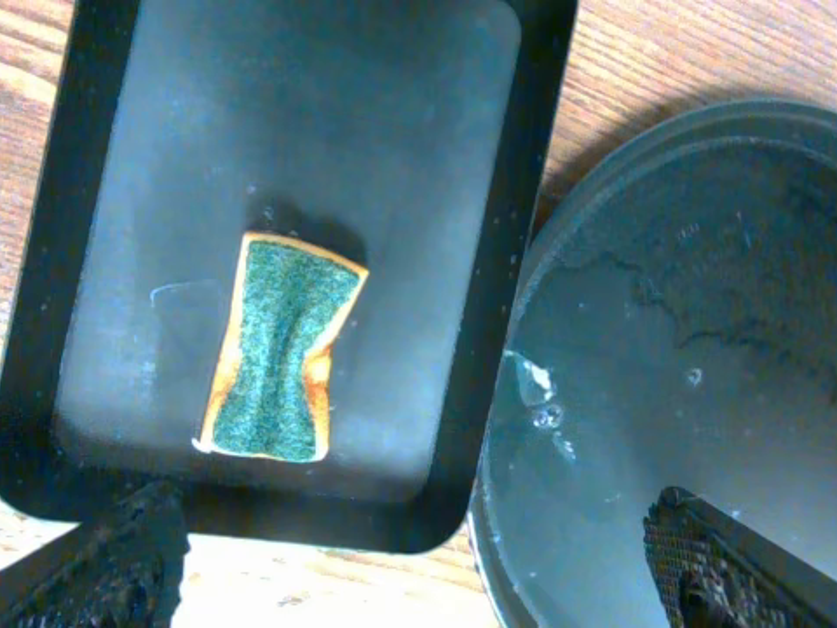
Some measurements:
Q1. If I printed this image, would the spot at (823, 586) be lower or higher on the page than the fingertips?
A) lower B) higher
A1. A)

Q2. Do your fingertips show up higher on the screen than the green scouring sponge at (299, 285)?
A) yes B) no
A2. B)

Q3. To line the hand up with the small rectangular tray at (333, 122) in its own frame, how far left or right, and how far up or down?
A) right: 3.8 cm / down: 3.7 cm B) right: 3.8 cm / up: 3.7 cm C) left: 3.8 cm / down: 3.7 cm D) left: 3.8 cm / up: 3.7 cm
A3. D)

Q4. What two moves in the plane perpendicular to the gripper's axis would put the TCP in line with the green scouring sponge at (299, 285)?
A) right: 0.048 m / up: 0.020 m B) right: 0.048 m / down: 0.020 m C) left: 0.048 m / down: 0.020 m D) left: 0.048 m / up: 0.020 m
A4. C)

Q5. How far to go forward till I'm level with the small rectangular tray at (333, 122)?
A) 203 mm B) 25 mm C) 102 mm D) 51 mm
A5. A)

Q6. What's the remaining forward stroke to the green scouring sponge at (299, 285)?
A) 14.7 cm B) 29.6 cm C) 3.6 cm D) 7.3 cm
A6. A)

